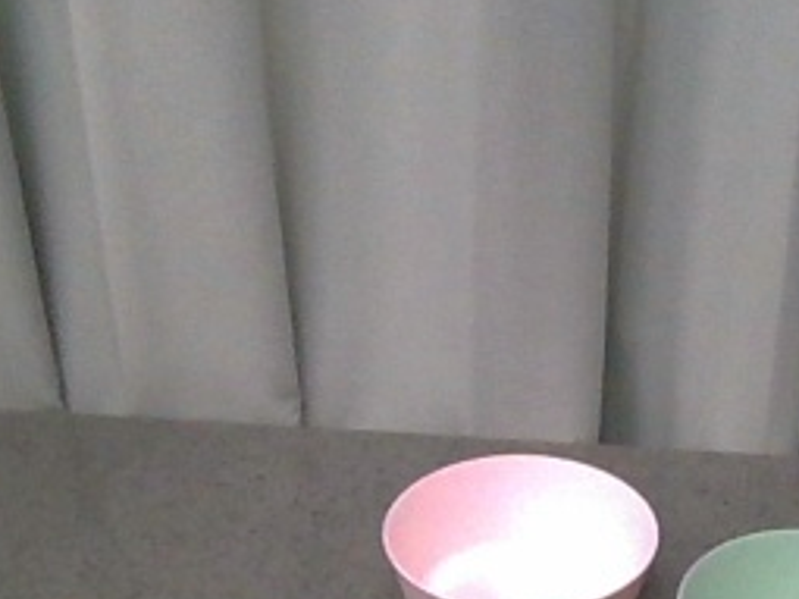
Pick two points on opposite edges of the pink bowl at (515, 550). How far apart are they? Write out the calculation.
Actual span ~ 11.3 cm
Edge pixels: (393, 566), (650, 566)
Span in pixels = 650 - 393 = 257 px
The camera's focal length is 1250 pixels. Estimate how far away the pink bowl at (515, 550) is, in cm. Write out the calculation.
Depth = focal length * actual span / span in pixels = 1250 * 11.3 / 257 = 55.0 cm
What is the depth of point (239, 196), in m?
0.648
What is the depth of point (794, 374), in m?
0.673
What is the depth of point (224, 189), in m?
0.644
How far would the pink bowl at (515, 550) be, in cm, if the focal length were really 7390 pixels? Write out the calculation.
Depth = focal length * actual span / span in pixels = 7390 * 11.3 / 257 = 324.9 cm
